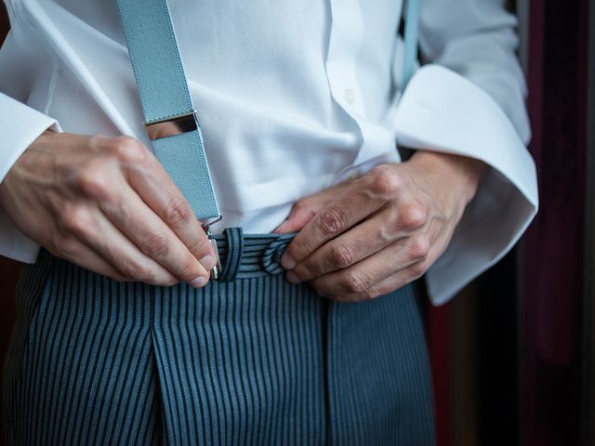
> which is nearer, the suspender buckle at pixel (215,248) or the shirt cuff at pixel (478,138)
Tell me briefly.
It's the suspender buckle.
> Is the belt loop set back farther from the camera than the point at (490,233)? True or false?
false
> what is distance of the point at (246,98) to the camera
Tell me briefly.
That's 0.597 metres.
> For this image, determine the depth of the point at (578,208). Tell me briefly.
The point at (578,208) sits about 0.824 metres away.
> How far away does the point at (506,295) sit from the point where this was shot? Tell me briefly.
Estimated at 0.922 metres.
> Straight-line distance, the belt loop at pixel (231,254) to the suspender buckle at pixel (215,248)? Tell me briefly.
Looks like 0.013 metres.
